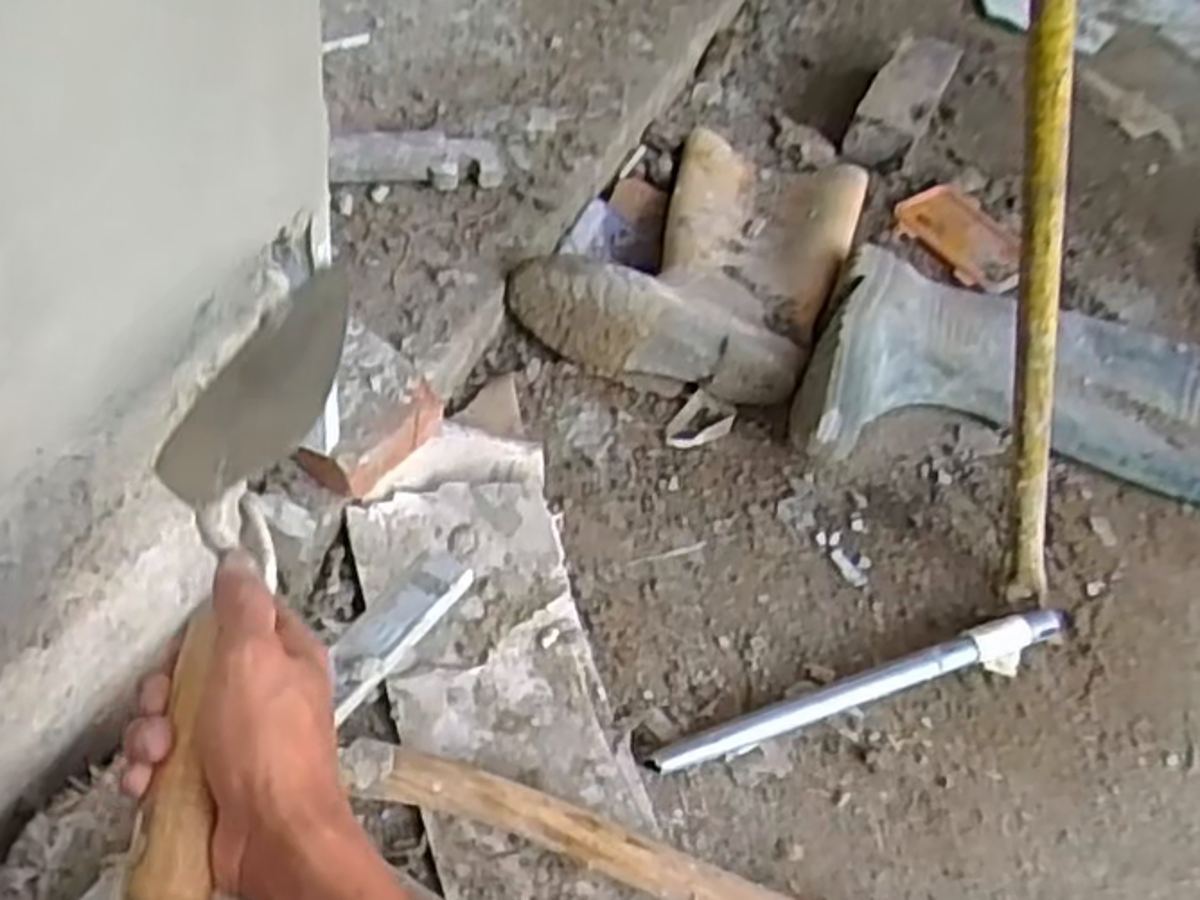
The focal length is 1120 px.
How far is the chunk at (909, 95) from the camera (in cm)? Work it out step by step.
Edge pixels: (929, 37), (867, 167)
Physical size: about 15.9 cm
Size in the image = sqrt((929 - 867)^2 + (167 - 37)^2) = 144 px
Distance = focal length * physical size / size in the image = 1120 * 15.9 / 144 = 123.7 cm
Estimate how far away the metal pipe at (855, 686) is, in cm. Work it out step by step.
Edge pixels: (649, 761), (1062, 618)
Physical size: about 31.9 cm
Size in the image = sqrt((1062 - 649)^2 + (761 - 618)^2) = 437 px
Distance = focal length * physical size / size in the image = 1120 * 31.9 / 437 = 81.8 cm
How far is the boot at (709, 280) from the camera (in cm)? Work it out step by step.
Edge pixels: (509, 277), (807, 353)
Physical size: about 29.0 cm
Size in the image = sqrt((807 - 509)^2 + (353 - 277)^2) = 308 px
Distance = focal length * physical size / size in the image = 1120 * 29.0 / 308 = 105.5 cm
